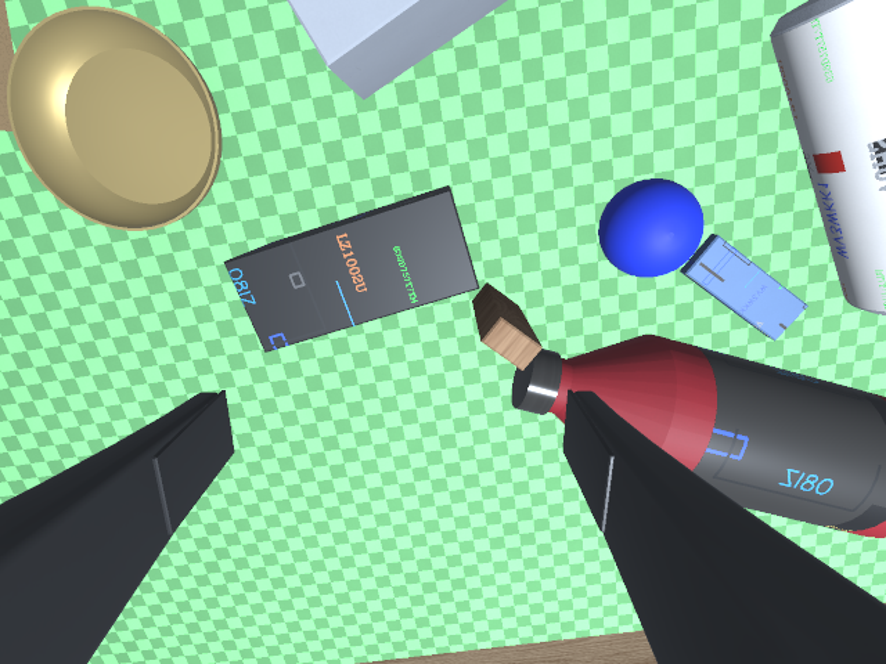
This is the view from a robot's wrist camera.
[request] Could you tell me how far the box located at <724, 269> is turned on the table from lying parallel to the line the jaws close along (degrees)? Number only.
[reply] 34
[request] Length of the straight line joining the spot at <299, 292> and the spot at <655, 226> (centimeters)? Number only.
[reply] 14.3
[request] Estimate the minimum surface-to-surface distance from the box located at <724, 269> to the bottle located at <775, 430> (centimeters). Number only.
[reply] 1.6
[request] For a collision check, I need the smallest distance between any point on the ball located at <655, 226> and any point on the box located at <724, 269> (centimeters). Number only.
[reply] 1.7
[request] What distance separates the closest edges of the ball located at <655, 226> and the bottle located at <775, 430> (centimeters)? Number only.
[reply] 2.7
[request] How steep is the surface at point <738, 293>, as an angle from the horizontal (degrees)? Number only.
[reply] 0
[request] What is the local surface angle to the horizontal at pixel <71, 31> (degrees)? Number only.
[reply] 62
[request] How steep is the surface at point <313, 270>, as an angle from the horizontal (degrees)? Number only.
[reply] 0
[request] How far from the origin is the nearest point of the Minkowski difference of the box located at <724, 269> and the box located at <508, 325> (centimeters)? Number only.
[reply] 8.1
